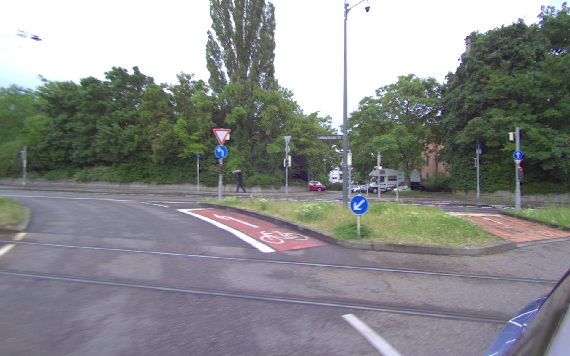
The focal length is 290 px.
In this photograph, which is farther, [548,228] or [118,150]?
[118,150]

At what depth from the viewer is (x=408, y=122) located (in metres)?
29.2

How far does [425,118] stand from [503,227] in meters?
28.1

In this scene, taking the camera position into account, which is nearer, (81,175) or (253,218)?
(253,218)

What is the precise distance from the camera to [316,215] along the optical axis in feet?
27.5

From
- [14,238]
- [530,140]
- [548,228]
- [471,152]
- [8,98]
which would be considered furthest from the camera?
[8,98]

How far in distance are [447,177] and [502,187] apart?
44.4 feet

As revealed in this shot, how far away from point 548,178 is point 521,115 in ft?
19.0

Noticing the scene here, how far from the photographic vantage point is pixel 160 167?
81.0ft

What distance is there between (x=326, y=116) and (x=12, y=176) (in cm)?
4045

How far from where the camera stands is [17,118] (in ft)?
125

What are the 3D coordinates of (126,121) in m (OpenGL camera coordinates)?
(-14.53, 4.76, -27.61)

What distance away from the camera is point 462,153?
23854 mm

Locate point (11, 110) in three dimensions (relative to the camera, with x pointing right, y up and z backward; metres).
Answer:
(-33.70, 7.74, -36.79)

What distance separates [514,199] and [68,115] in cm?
3530

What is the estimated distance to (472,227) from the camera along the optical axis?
22.6ft

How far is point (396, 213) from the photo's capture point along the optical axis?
28.8ft

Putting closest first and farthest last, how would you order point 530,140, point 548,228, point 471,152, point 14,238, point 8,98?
1. point 14,238
2. point 548,228
3. point 530,140
4. point 471,152
5. point 8,98

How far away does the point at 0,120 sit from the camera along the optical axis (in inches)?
1475

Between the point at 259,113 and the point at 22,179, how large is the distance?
2232 cm

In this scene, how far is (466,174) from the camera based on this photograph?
2331 cm

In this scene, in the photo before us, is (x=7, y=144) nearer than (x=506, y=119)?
No

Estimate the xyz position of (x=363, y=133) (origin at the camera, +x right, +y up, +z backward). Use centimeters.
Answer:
(868, 413, -3102)
